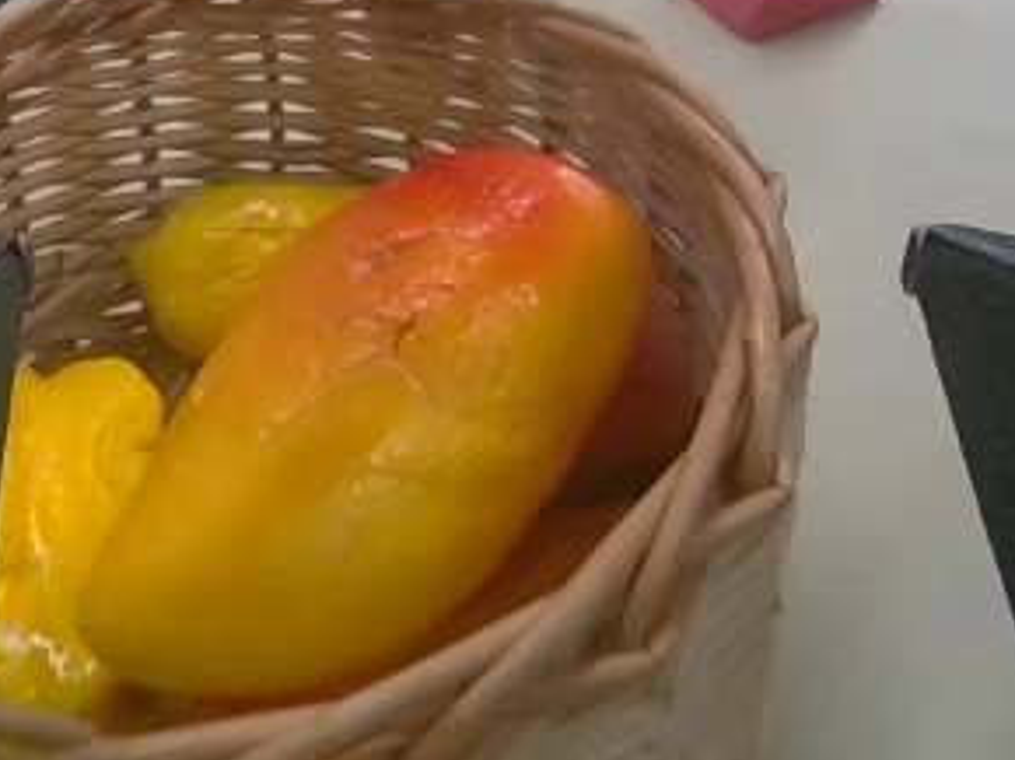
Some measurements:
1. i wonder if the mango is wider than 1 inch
yes
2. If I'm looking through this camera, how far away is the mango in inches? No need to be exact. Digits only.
9
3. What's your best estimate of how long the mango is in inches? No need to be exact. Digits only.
4
